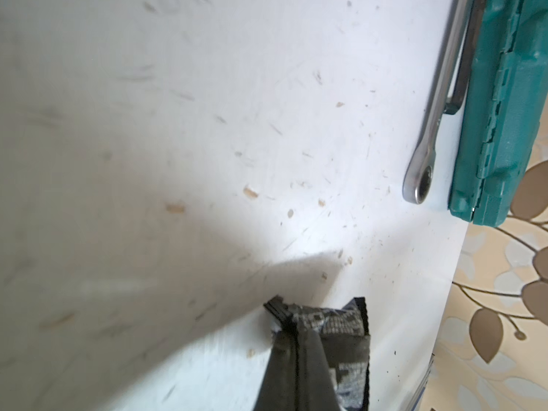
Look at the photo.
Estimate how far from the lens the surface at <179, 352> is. Approximately 88 millimetres.
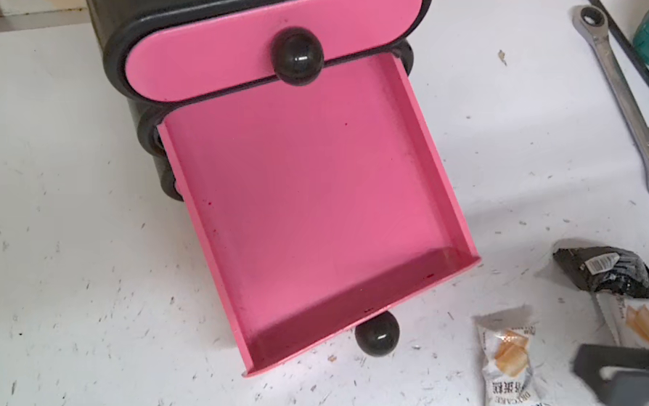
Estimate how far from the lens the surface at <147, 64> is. Approximately 273 millimetres.
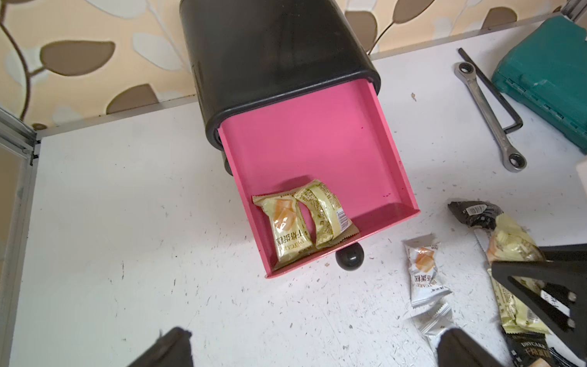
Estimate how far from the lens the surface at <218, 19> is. Approximately 327 millimetres.
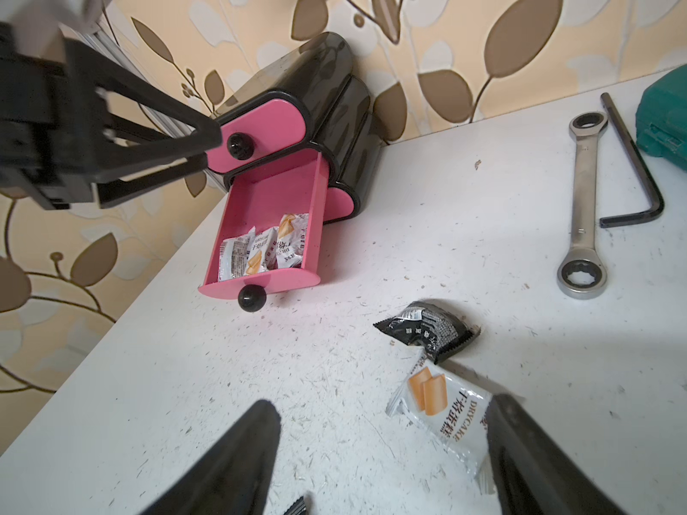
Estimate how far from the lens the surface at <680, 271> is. Approximately 182 millimetres.
